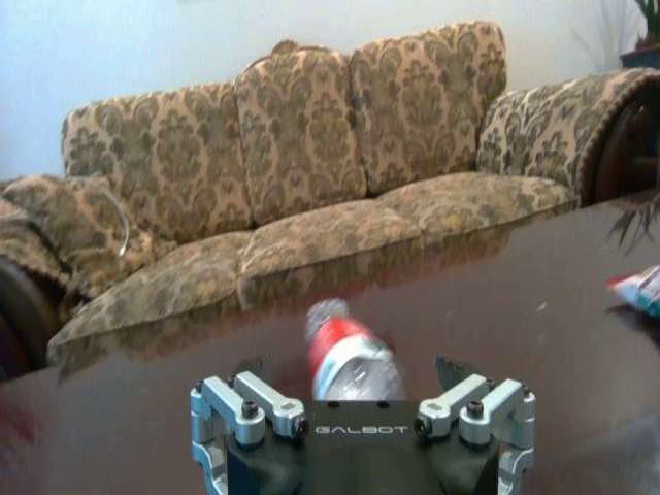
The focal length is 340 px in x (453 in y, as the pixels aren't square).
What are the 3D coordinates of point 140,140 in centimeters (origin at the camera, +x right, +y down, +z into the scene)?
(-81.5, -35.5, 142.2)

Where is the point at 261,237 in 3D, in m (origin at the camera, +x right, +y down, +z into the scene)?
(-0.264, -0.040, 1.257)

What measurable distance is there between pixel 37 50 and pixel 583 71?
9.557 feet

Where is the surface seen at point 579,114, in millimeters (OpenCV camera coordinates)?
(799, -332, 1072)

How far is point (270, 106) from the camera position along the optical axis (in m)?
1.488

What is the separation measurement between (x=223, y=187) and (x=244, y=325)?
3.434 ft

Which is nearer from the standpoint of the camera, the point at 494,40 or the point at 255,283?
the point at 255,283

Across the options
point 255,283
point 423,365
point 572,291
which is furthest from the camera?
point 255,283

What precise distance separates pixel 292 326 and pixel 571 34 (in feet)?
7.536

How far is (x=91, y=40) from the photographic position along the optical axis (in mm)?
1599

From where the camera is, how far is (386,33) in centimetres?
178.5

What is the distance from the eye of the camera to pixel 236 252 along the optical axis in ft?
3.802

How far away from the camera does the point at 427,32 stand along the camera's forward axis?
1.561 m

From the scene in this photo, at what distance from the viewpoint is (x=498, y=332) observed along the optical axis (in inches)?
14.25

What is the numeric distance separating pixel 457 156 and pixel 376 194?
0.398m

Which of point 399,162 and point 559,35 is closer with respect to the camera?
point 399,162

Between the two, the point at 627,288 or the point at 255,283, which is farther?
the point at 255,283

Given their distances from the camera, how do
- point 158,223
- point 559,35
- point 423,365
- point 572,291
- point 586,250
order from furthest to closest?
point 559,35 → point 158,223 → point 586,250 → point 572,291 → point 423,365

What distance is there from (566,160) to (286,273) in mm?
938

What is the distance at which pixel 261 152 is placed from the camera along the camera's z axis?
1484 millimetres

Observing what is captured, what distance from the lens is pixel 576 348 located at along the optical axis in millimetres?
316

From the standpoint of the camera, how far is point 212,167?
1459 mm

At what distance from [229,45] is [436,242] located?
4.354 feet
